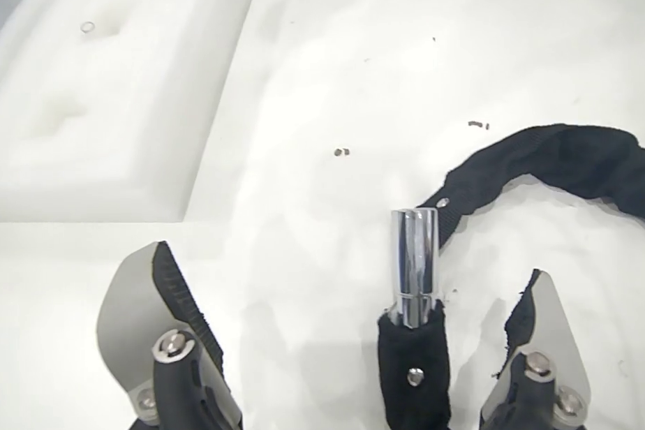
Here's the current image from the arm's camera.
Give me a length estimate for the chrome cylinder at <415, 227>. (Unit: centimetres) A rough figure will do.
5 centimetres.
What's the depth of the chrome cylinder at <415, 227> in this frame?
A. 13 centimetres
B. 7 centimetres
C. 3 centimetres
A.
